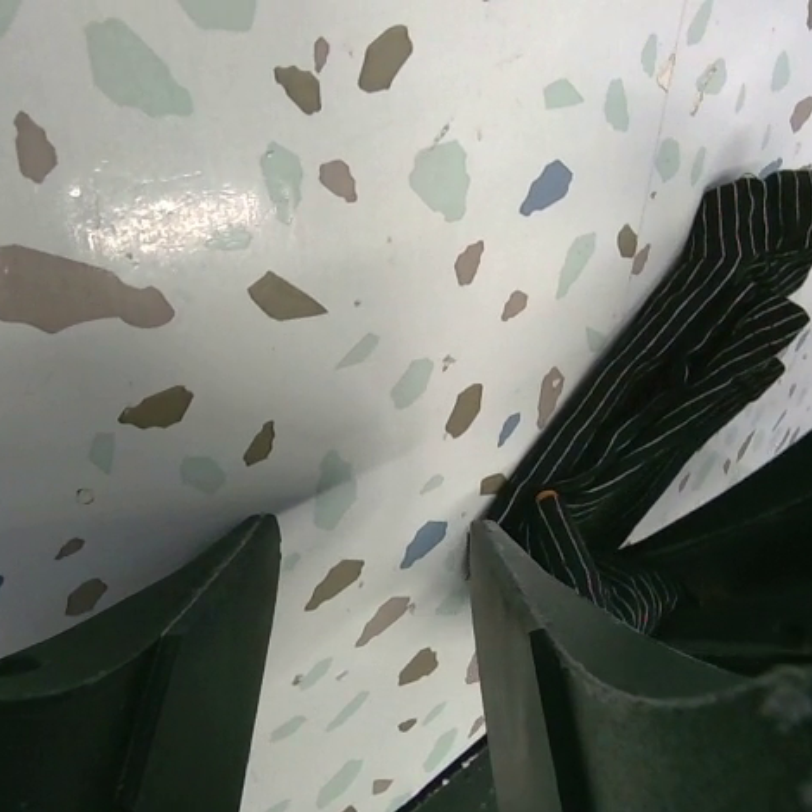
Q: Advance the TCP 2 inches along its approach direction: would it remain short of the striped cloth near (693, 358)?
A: yes
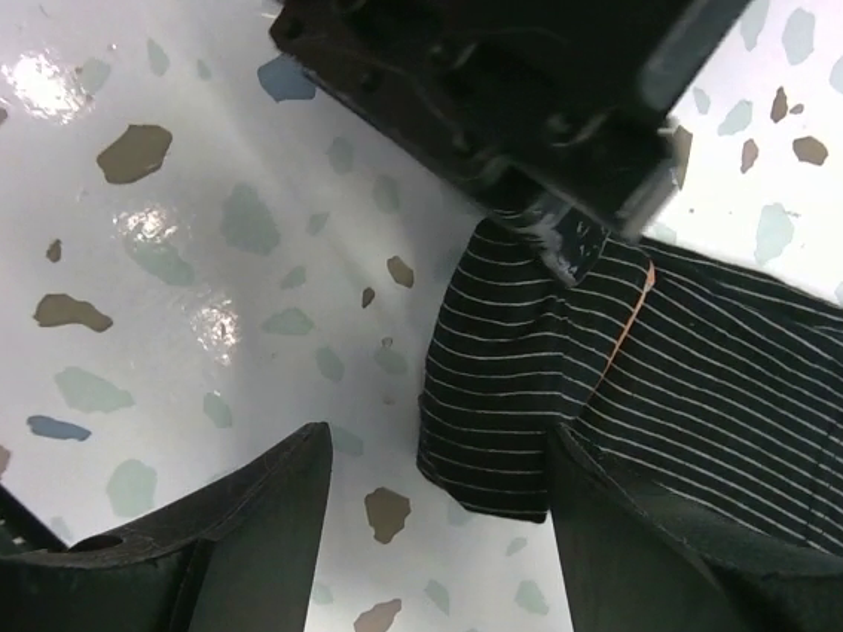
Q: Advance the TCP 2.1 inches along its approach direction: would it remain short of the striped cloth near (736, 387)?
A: no
